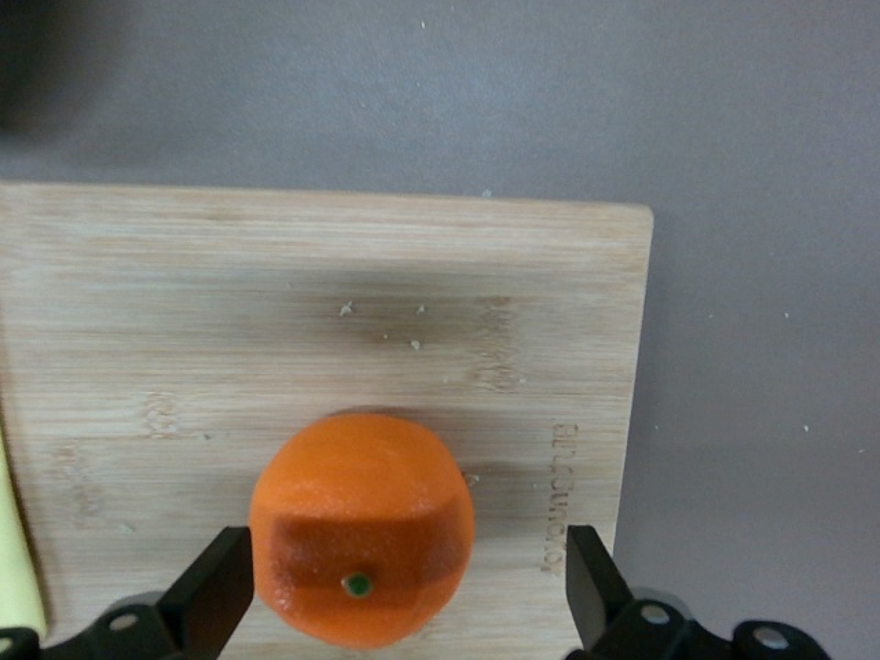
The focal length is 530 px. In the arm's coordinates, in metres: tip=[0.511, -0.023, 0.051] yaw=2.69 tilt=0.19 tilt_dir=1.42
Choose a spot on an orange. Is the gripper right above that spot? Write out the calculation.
Orange: pixel (362, 509)
Where the gripper would land: (410, 537)
Error right in the picture ~ -0.014 m
Error up in the picture ~ 0.014 m
Picture right, in the arm's axes = (cos(yaw), sin(yaw)) = (cos(2.69), sin(2.69)) = (-0.900, 0.436)
Picture up, in the arm's axes = (-sin(yaw), cos(yaw)) = (-0.436, -0.900)
Move = error right * picture right + error up * picture up = -0.014 * (-0.900, 0.436) + 0.014 * (-0.436, -0.900) = (0.006, -0.019) m
Goal = tip + move = (0.511, -0.023) + (0.006, -0.019) = (0.517, -0.042) m
Distance to move = sqrt(0.006**2 + (-0.019)**2) = 0.01992 m
Lined up (within 0.02 m)? 0.01992 < 0.02, so yes
